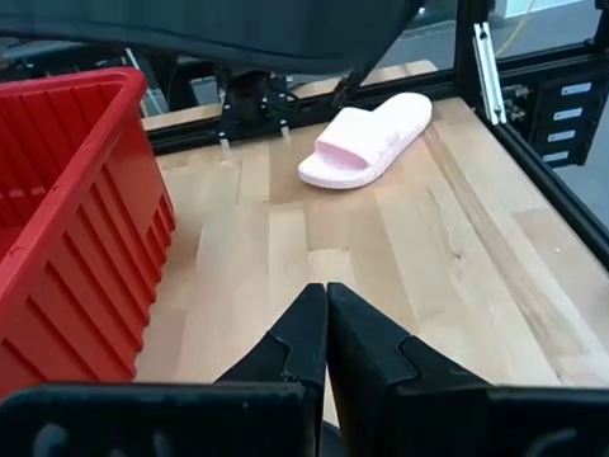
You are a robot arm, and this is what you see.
[request] what is the distance from camera to pixel x=509, y=102 minus the distance to pixel x=22, y=323
[reply] 49.2 centimeters
[request] what is the distance from camera to pixel x=275, y=160 minus the distance to pixel x=241, y=338
[reply] 24.5 centimeters
[request] what is the distance from camera to pixel x=532, y=343 minus the distance to pixel x=38, y=239
[reply] 11.0 centimeters
[request] More than 180 centimeters between the camera and pixel x=211, y=140?
[reply] nope
[request] In three-dimensional space, how far apart are pixel x=211, y=140 and pixel x=509, y=102?
[reply] 53.2 centimeters
[request] I need the actual distance from pixel x=38, y=239 to pixel x=22, y=323, not the on-screen one.
[reply] 5.2 centimeters
